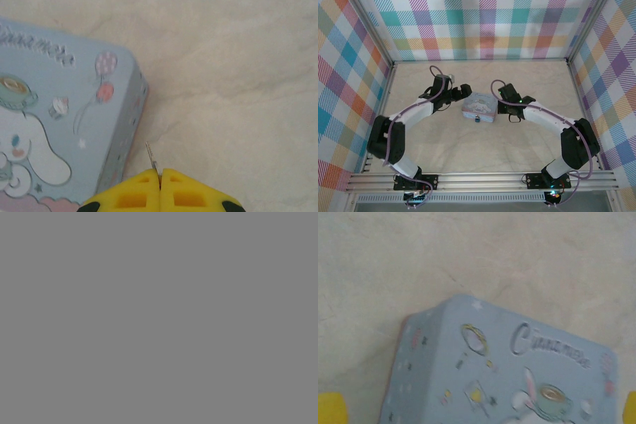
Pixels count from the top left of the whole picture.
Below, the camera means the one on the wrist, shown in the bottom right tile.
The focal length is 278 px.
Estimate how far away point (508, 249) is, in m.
0.293
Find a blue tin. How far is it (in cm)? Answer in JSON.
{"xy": [501, 401], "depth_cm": 16.3}
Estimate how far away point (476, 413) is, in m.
0.152
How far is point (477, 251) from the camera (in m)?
0.268
